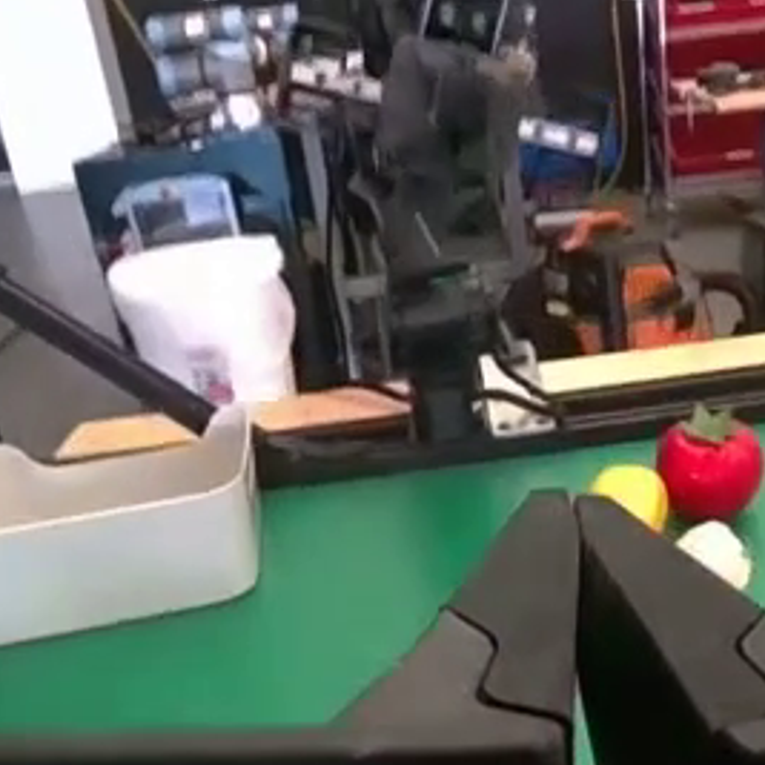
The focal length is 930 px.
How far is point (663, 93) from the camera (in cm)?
417.6
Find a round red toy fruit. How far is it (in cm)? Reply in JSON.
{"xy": [709, 456], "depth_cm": 58.4}
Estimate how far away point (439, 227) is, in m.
0.617
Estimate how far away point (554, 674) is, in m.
0.065
